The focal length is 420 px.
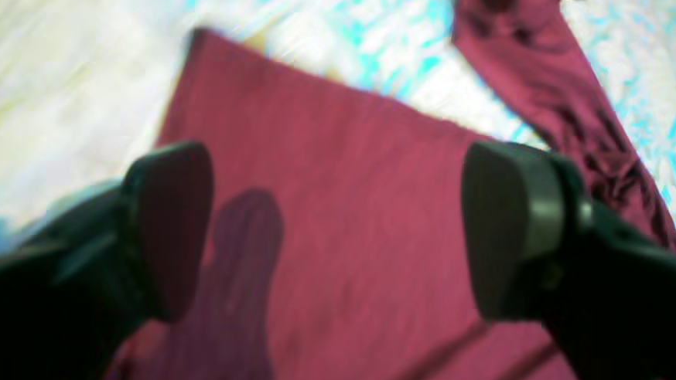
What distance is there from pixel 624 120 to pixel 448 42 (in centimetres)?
28.4

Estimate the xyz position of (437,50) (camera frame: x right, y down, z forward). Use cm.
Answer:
(6.7, -9.4, 28.4)

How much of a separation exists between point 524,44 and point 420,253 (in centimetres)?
18.8

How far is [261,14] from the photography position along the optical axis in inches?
8.40

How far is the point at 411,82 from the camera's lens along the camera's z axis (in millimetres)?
269

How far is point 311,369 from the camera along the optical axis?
0.22 meters

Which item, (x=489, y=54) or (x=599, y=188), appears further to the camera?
(x=599, y=188)

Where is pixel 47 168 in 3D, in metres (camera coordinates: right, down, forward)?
(-0.110, -0.008, 0.162)

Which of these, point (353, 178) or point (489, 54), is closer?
point (353, 178)

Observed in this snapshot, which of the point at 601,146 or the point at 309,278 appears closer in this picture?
the point at 309,278

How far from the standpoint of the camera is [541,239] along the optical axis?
71mm

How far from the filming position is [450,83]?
29.0 centimetres

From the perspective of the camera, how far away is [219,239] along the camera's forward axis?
19.8 cm

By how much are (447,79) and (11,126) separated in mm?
241

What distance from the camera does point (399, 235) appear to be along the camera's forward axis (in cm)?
25.5

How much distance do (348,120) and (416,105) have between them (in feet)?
0.18

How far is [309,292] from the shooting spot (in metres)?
0.22

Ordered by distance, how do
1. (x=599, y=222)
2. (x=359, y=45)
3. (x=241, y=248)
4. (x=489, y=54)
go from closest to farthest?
(x=599, y=222)
(x=241, y=248)
(x=359, y=45)
(x=489, y=54)

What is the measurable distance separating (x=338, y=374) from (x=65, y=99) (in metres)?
0.18

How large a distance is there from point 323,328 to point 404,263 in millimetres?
65

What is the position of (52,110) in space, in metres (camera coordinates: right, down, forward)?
(-0.109, -0.031, 0.164)

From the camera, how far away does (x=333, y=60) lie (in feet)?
0.78

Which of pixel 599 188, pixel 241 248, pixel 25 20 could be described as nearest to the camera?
pixel 25 20
